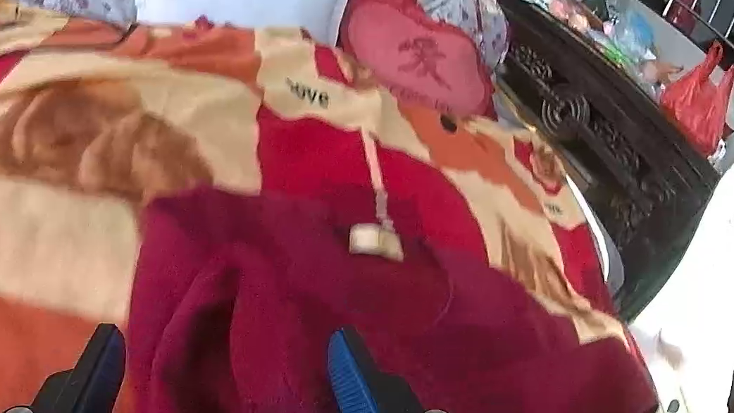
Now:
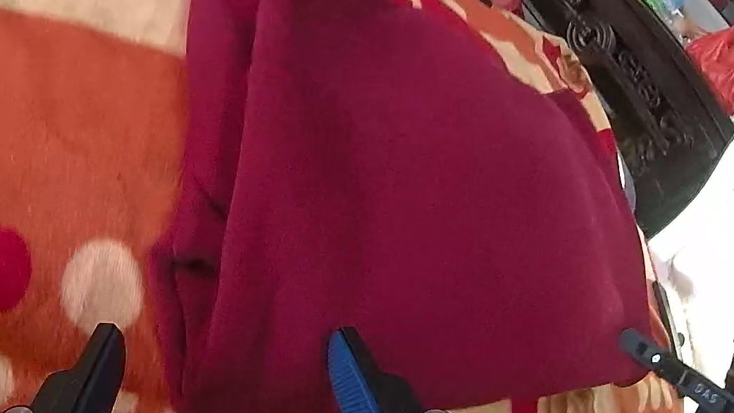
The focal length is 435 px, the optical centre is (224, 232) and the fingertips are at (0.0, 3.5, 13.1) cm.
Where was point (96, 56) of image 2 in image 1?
[67, 338]
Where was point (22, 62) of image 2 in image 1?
[9, 343]
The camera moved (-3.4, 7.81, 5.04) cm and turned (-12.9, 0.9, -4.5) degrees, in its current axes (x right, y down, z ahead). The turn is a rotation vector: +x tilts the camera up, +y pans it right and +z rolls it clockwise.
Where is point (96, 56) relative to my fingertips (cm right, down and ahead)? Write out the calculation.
In image 1: (67, 338)
Lens distortion: too large to triangulate
Depth by eye: about 17.9 cm
Right of the camera: about -5.8 cm
Down from the camera: about -7.9 cm
Offset = (right, down, depth) - fingertips = (-5.8, -7.9, 17.9) - (0.0, 3.5, 13.1) = (-5.8, -11.4, 4.8) cm
Between the fingers? no
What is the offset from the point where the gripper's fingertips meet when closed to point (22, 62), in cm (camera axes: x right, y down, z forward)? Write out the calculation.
In image 1: (9, 343)
Lens distortion: too large to triangulate
Depth by eye: about 16.8 cm
Right of the camera: about -9.0 cm
Down from the camera: about -7.6 cm
Offset = (right, down, depth) - fingertips = (-9.0, -7.6, 16.8) - (0.0, 3.5, 13.1) = (-9.0, -11.1, 3.7) cm
Between the fingers? no
